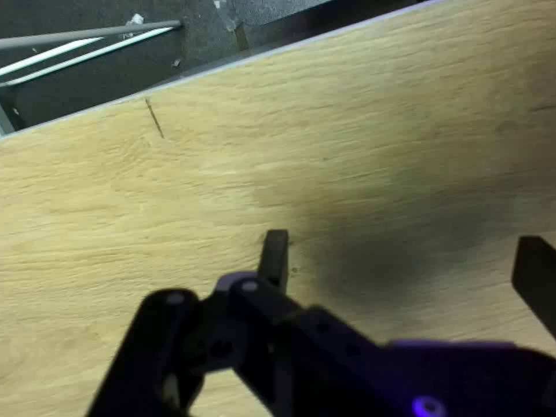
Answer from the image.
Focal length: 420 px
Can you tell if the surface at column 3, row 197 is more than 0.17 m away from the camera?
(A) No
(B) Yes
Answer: (B) Yes
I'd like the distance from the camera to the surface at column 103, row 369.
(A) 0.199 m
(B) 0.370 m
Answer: (B) 0.370 m
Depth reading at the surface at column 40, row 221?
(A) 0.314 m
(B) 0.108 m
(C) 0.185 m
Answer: (A) 0.314 m
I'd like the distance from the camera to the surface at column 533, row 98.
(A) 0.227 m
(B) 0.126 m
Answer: (A) 0.227 m
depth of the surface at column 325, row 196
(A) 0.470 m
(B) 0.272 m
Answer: (B) 0.272 m
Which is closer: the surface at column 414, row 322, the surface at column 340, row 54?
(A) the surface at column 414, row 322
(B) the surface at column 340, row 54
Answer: (B) the surface at column 340, row 54
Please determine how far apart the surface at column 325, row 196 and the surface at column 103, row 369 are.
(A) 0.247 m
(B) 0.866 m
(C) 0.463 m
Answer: (A) 0.247 m
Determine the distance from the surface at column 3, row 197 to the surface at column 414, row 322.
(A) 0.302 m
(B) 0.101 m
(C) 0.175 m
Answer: (A) 0.302 m
